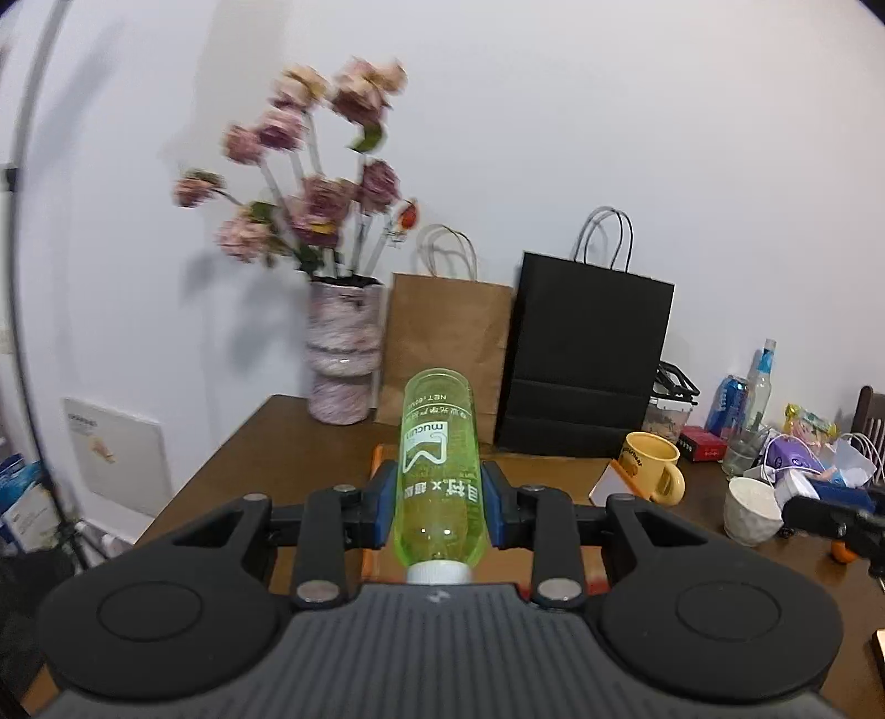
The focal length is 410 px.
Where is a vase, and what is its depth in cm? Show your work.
Pixel: (342, 321)
Edges: (307, 350), (380, 351)
Apparent span = √((380 − 307)² + (351 − 350)²) = 73 px
Real span ≈ 12.1 cm
Distance = focal length × real span ÷ apparent span = 410 × 12.1 ÷ 73 = 68.0 cm
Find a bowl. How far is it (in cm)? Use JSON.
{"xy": [751, 510], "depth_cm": 43.2}
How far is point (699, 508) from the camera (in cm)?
55.0
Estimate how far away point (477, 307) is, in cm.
67.8
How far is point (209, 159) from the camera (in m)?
0.656
